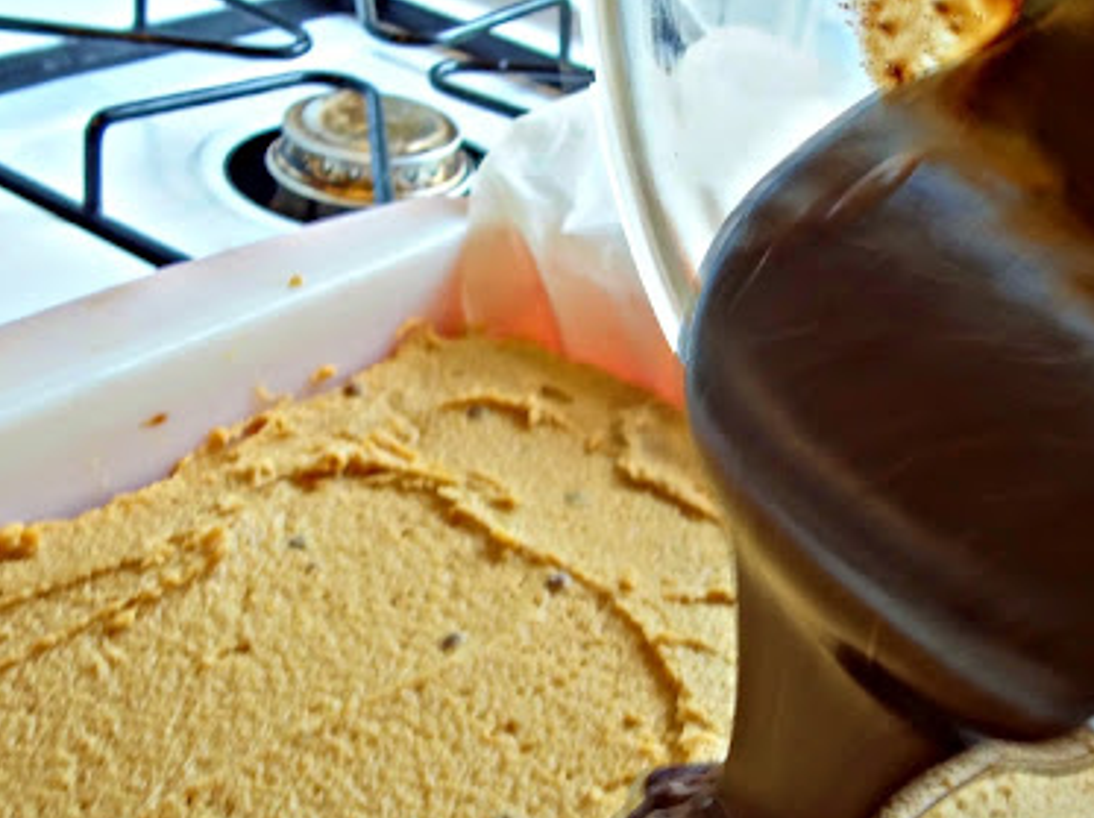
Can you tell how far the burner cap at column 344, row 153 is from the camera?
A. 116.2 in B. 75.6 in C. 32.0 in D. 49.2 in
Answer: C.
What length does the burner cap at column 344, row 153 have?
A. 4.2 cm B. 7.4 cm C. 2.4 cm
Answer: B.
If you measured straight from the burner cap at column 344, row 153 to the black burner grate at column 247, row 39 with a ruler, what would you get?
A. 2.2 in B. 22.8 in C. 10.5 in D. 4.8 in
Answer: D.
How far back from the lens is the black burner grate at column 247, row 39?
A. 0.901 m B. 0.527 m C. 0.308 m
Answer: A.
